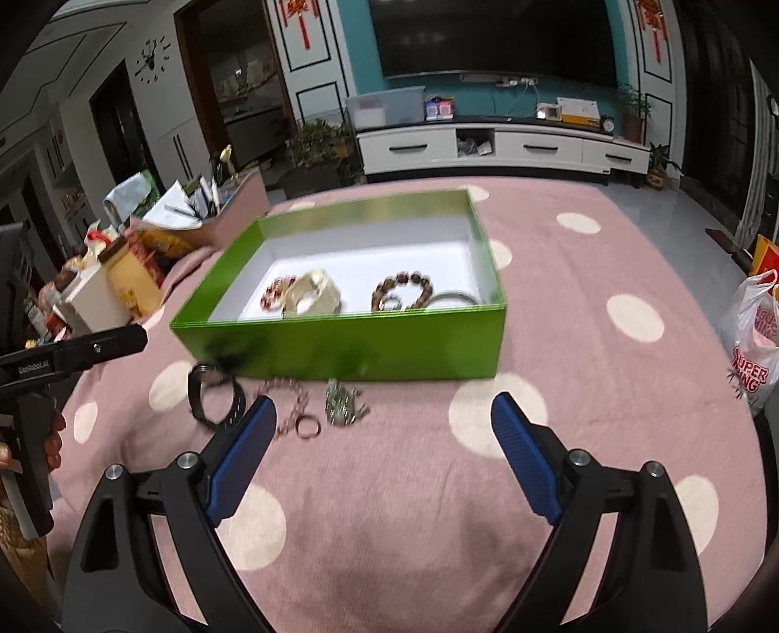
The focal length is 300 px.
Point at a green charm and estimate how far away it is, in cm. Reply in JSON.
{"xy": [343, 407], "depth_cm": 21.2}
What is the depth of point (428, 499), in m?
0.161
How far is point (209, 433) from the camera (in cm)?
21.8
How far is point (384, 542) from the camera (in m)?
0.144
